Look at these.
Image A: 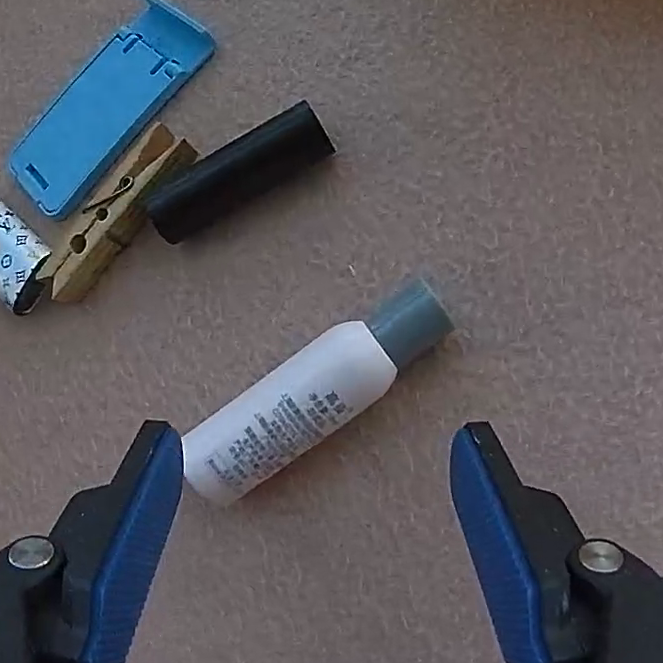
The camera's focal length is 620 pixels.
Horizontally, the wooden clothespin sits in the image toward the left.
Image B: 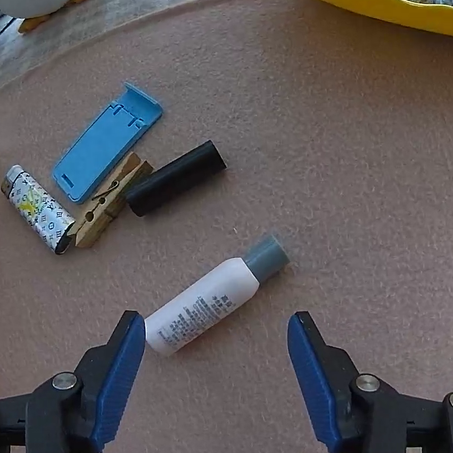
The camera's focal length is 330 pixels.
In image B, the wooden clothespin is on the left.
